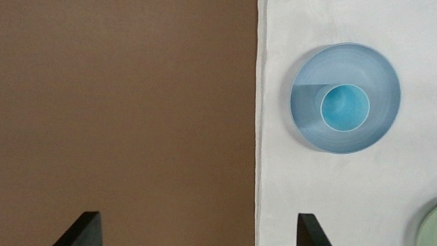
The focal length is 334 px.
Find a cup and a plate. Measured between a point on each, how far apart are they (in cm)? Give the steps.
Cup: at (345, 108), depth ≈ 60.3 cm
Plate: at (376, 81), depth ≈ 59.8 cm
Offset across the image ≈ 7.3 cm
Depth offset = 60.3 − 59.8 = 0.5 cm
Distance = √(offset across the image² + depth offset²) = √(7.3² + 0.5²) = 7.3 cm
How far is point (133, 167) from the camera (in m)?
0.630
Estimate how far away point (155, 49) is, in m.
0.595
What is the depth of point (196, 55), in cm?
59.6
